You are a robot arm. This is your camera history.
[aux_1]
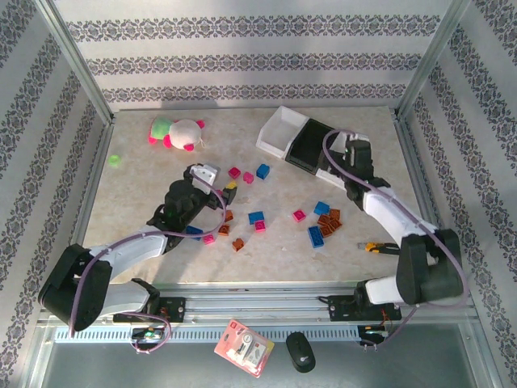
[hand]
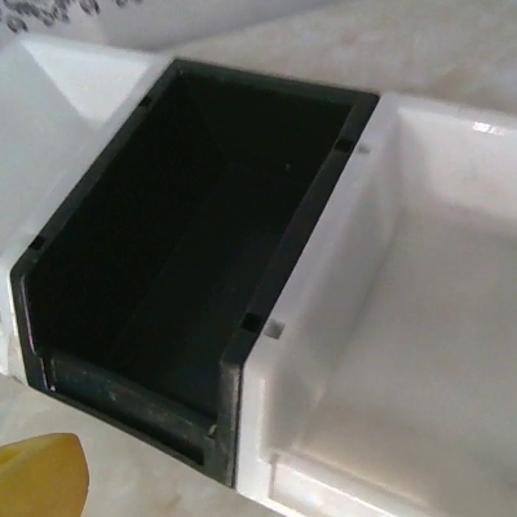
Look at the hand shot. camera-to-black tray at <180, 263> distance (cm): 30
